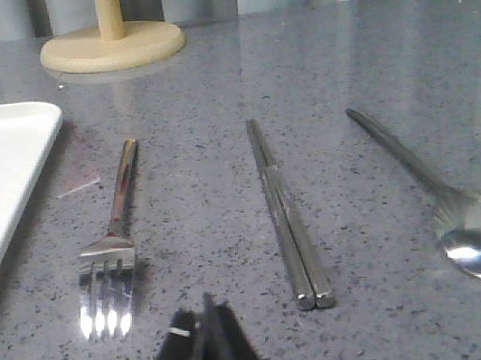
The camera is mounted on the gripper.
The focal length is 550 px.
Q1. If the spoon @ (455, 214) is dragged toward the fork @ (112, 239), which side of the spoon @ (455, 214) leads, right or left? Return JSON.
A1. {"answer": "left"}

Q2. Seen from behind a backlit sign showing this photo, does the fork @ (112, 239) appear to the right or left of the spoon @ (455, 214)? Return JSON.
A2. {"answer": "right"}

